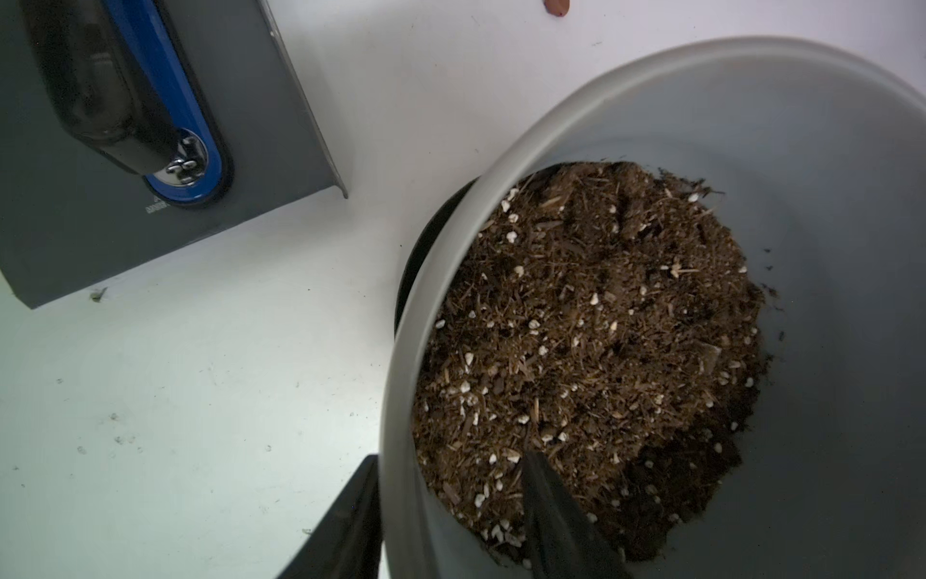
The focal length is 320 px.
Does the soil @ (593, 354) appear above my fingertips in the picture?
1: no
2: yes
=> 2
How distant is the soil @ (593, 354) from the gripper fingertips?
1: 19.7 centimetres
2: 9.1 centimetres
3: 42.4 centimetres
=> 2
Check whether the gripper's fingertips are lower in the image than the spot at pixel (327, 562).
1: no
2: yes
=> 1
